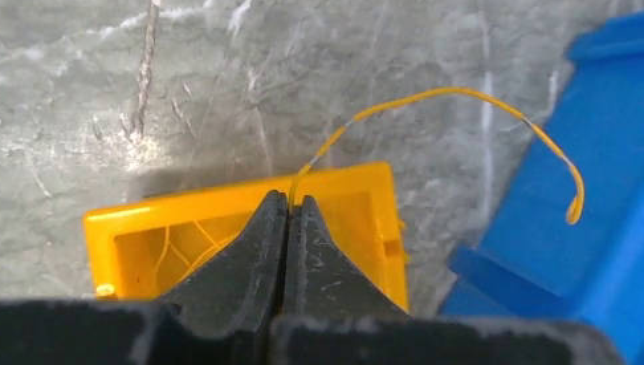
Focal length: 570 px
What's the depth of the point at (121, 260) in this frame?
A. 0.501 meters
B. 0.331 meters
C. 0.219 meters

C

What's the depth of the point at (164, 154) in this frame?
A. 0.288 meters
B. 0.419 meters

A

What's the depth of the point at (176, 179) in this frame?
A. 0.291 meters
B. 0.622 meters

A

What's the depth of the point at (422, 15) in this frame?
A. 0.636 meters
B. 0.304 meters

B

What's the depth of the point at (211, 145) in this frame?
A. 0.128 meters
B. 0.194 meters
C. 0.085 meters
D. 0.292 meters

D

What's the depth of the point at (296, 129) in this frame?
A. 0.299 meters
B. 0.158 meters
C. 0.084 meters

A

